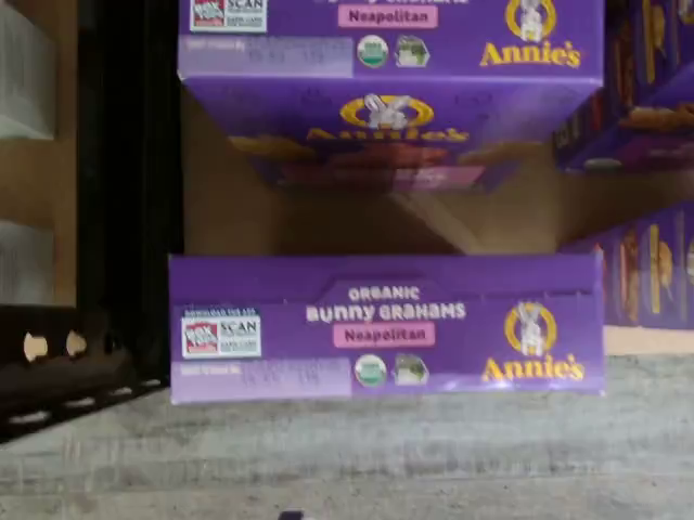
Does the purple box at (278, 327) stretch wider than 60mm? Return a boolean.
False

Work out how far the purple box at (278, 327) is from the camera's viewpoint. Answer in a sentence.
Looking through the camera, the purple box at (278, 327) is about 8.1in away.

